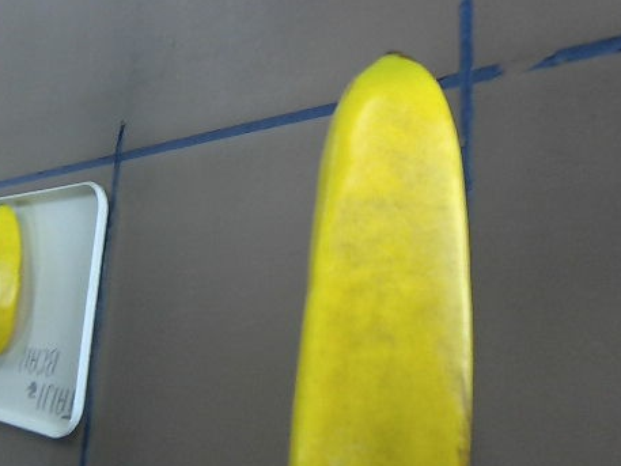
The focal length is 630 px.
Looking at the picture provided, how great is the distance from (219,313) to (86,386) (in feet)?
0.661

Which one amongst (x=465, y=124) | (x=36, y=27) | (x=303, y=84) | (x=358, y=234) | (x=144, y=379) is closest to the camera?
(x=358, y=234)

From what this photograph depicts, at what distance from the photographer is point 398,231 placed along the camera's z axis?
0.422 feet

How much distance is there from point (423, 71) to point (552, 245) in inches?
9.91

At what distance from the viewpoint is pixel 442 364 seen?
121mm

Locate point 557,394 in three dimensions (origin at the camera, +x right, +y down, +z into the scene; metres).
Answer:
(0.138, 0.090, 0.353)

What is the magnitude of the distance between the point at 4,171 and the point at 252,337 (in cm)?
52.2

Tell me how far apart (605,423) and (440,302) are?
26.3 centimetres

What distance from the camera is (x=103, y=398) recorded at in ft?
2.028

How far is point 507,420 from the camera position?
368mm

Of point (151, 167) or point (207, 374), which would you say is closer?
point (207, 374)

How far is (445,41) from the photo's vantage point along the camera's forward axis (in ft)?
1.436

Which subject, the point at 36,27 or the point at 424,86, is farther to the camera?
the point at 36,27

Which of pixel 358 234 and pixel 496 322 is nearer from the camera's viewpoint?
pixel 358 234

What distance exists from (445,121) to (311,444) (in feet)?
0.244

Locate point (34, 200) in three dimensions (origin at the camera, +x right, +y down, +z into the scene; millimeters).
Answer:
(-338, -40, 769)

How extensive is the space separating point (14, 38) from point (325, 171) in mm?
909

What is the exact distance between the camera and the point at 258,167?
1.753 ft

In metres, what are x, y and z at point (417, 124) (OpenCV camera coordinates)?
(0.024, -0.024, 0.138)

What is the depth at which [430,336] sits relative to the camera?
0.122 m

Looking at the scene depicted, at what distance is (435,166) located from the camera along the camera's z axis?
0.439ft

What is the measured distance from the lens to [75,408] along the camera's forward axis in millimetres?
633

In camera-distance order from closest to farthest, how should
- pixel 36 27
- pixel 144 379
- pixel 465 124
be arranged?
pixel 465 124, pixel 144 379, pixel 36 27
